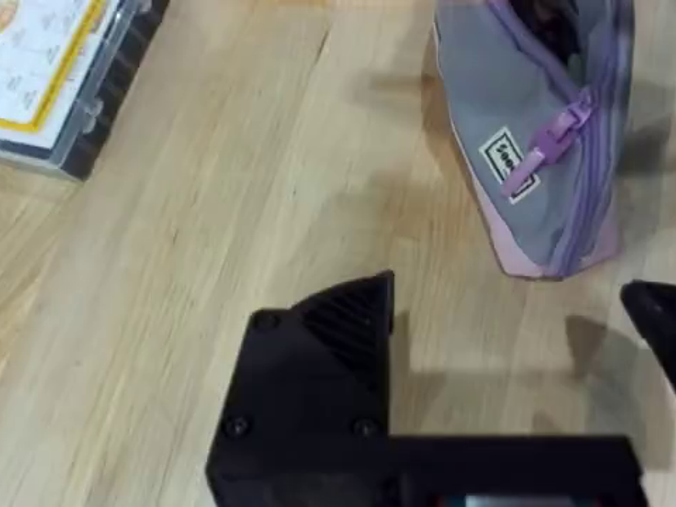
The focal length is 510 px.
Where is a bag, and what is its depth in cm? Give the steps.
Position in the image: (511, 99)
Endpoints: (457, 140), (621, 140)
Size in pixels = 621 − 457 = 164 px
True size ≈ 9.4 cm
Distance = focal length × true size / size in pixels = 510 × 9.4 / 164 = 29.2 cm
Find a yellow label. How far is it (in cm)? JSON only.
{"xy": [33, 71], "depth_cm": 36.1}
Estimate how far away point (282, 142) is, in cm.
36.6
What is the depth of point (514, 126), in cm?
28.2
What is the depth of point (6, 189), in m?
0.379
